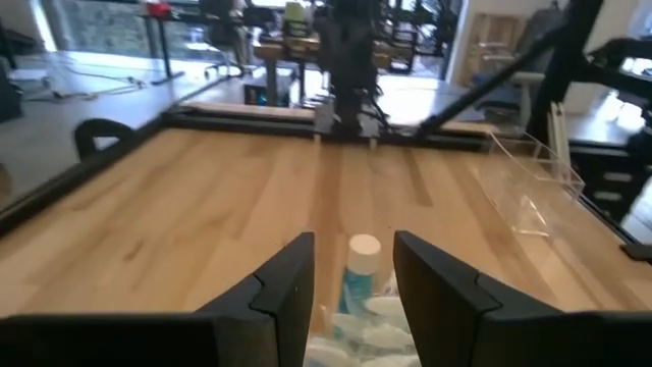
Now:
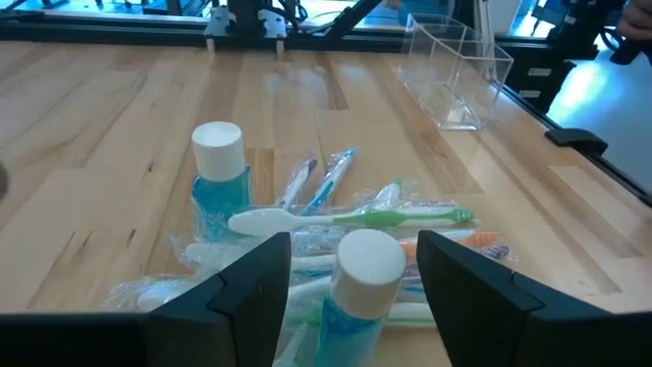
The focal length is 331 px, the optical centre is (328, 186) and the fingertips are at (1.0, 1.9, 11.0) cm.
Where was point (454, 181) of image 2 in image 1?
[526, 282]
